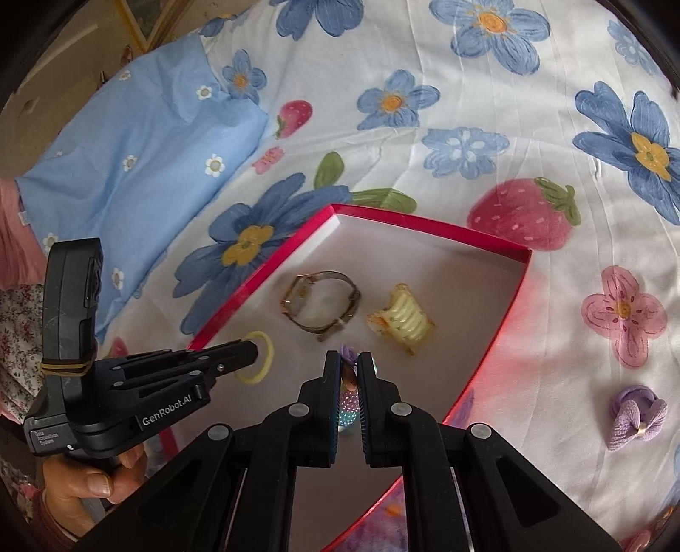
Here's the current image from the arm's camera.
- viewer distance to the spot at pixel x=154, y=215: 0.418m.
- viewer distance to the blue pillow at x=140, y=153: 0.464m.
- viewer distance to the spot at pixel x=370, y=271: 0.225m.
- viewer distance to the spot at pixel x=290, y=83: 0.420m.
- viewer distance to the spot at pixel x=188, y=392: 0.110m.
- viewer distance to the spot at pixel x=460, y=102: 0.285m.
- larger camera distance the spot at pixel x=346, y=237 or the spot at pixel x=460, y=249: The spot at pixel x=346, y=237.
